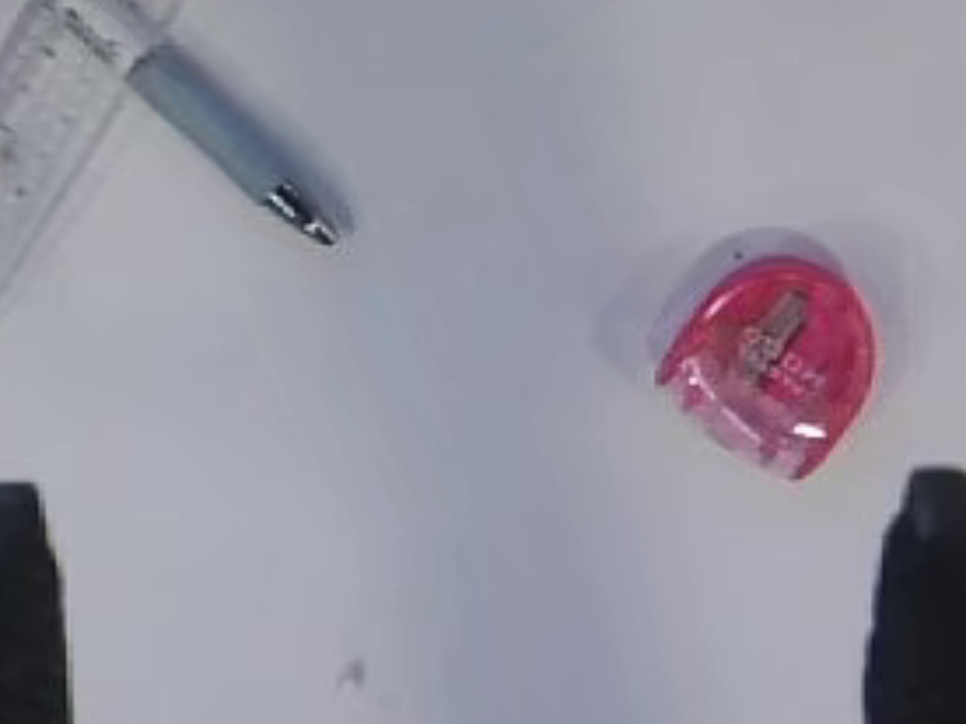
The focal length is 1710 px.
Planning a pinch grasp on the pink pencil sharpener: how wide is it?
4.2 cm
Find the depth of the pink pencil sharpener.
33.7 cm
